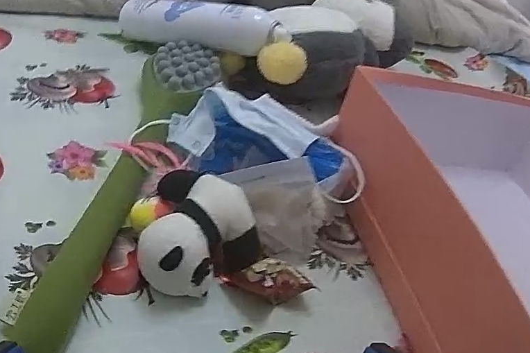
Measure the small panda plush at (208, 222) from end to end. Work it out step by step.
Actual size: about 9.8 cm
Edge pixels: (183, 296), (223, 180)
Apparent size = sqrt((223 - 183)^2 + (296 - 180)^2) = 123 px
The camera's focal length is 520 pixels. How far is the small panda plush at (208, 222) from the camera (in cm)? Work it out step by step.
Depth = focal length * actual size / apparent size = 520 * 9.8 / 123 = 41.4 cm
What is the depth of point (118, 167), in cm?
45.8
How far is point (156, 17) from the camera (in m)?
0.61
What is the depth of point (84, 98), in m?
0.56
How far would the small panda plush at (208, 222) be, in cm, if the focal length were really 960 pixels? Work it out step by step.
Depth = focal length * actual size / apparent size = 960 * 9.8 / 123 = 76.5 cm
